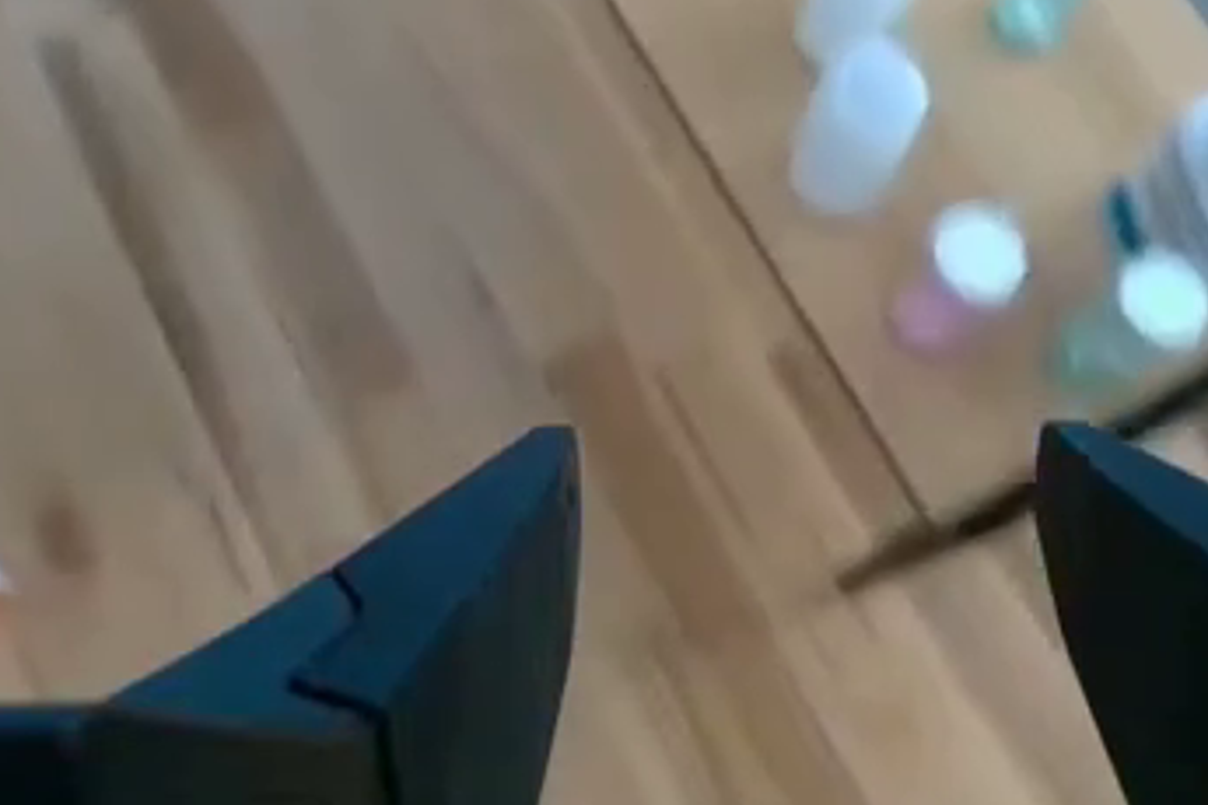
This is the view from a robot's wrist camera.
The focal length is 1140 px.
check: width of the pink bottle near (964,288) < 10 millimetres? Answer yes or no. No.
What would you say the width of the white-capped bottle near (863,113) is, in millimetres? 30 millimetres.
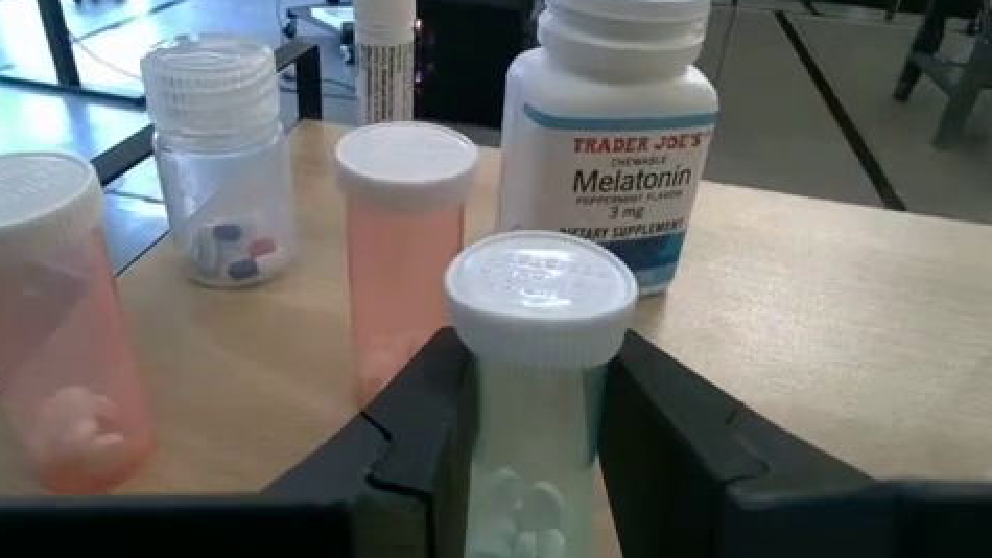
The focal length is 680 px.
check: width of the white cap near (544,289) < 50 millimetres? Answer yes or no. Yes.
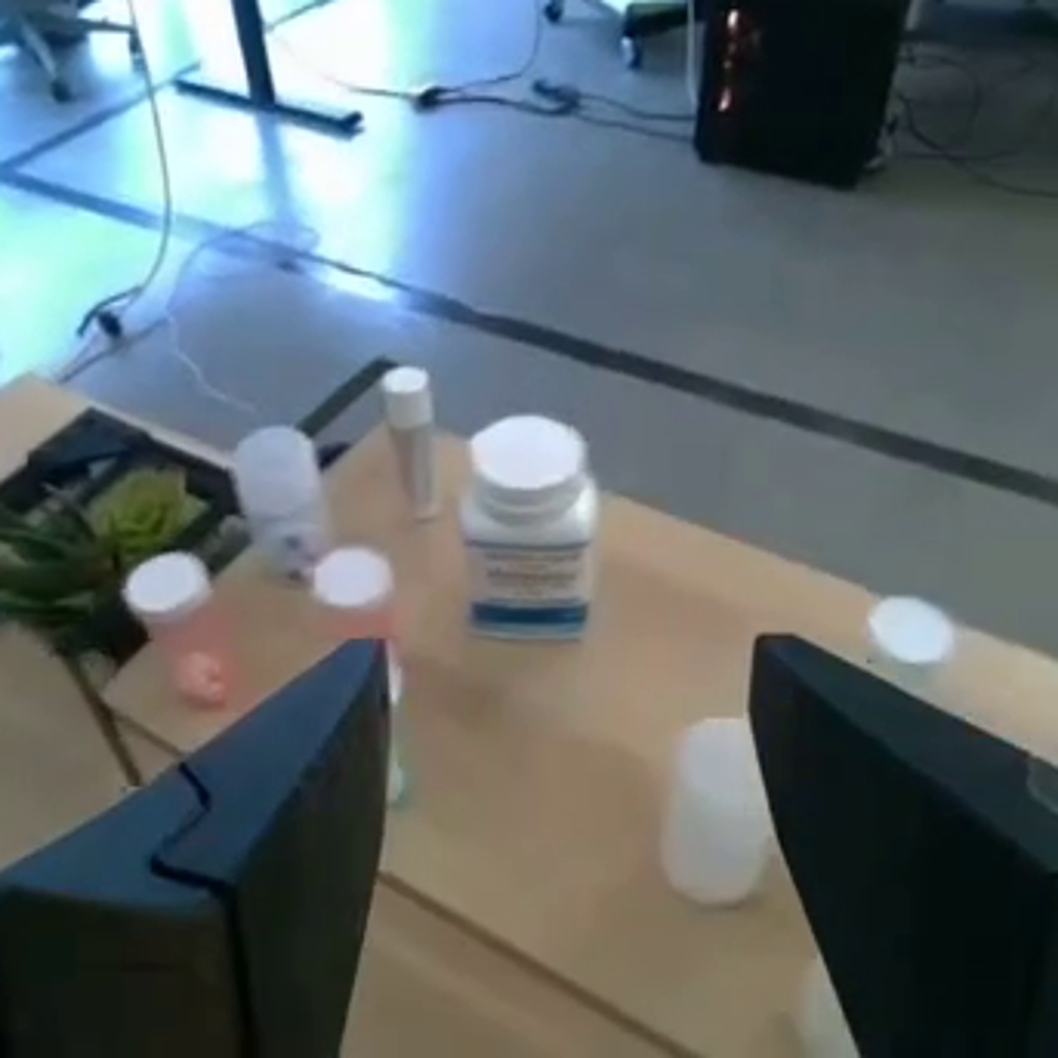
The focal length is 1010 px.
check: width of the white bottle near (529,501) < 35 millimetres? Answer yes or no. No.
